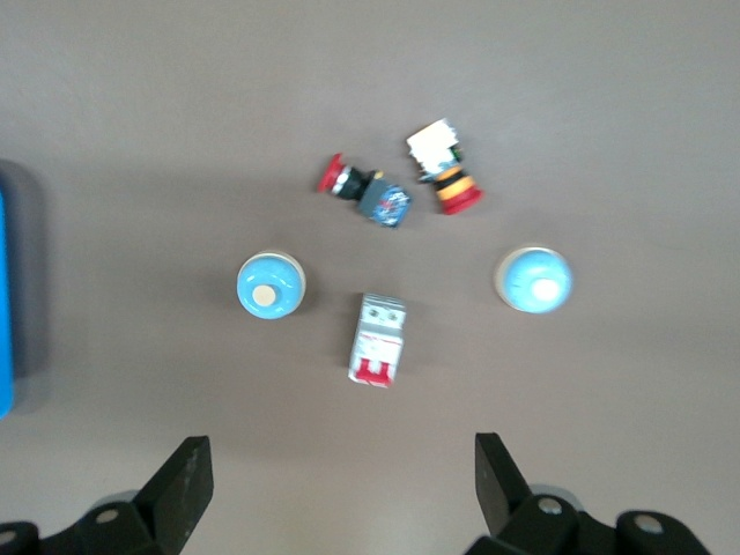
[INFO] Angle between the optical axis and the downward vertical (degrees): 16
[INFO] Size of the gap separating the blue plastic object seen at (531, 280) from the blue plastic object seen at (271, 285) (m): 0.180
